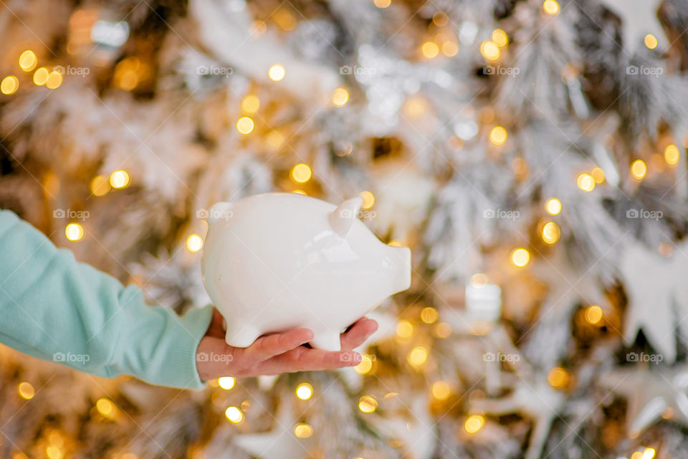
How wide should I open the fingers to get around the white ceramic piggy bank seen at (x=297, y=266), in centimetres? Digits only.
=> 11.7
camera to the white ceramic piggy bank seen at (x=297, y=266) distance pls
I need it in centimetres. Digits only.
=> 53.6
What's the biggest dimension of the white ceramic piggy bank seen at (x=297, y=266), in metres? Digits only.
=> 0.185
